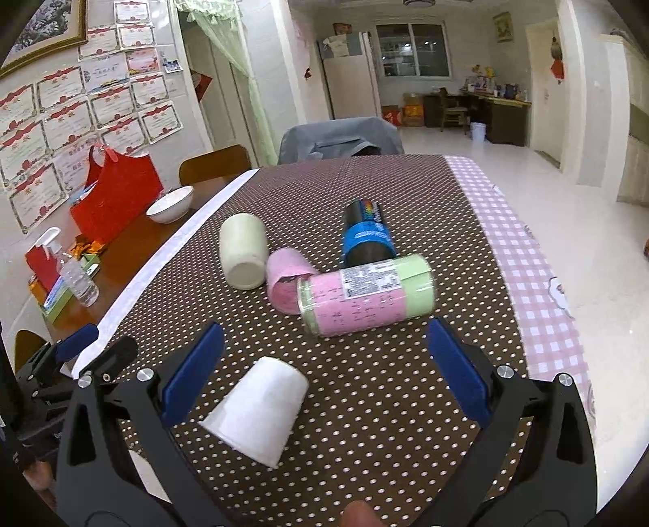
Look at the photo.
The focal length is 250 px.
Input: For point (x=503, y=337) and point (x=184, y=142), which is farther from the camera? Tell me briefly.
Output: The farther one is point (x=184, y=142).
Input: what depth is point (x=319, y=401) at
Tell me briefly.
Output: It's roughly 20.9 centimeters from the lens.
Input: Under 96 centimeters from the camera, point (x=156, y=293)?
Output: yes
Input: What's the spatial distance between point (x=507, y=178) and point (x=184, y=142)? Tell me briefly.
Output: Just about 281.1 centimeters.
